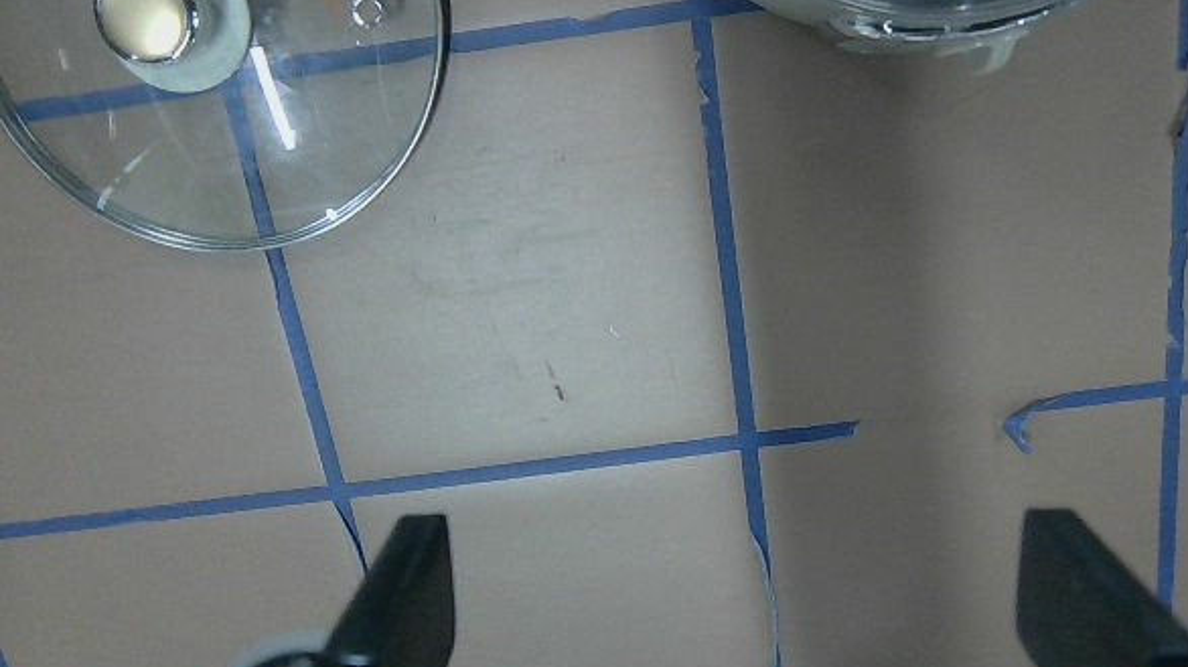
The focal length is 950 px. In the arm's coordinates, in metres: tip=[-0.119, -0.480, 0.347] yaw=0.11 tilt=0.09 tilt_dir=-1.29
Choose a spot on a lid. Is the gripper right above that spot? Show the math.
Lid: pixel (228, 9)
Going straight down, the gripper lands at: (692, 184)
Offset right in the picture ~ -0.214 m
Offset up in the picture ~ 0.091 m
Picture right, in the arm's axes = (cos(yaw), sin(yaw)) = (cos(0.11), sin(0.11)) = (0.994, 0.110)
Picture up, in the arm's axes = (-sin(yaw), cos(yaw)) = (-0.110, 0.994)
Move = offset right * picture right + offset up * picture up = -0.214 * (0.994, 0.110) + 0.091 * (-0.110, 0.994) = (-0.223, 0.067) m
Target = tip + move = (-0.119, -0.480) + (-0.223, 0.067) = (-0.342, -0.413) m
Length of the move = sqrt((-0.223)**2 + 0.067**2) = 0.233 m
Lined up (within 0.02 m)? 0.233 >= 0.02, so no
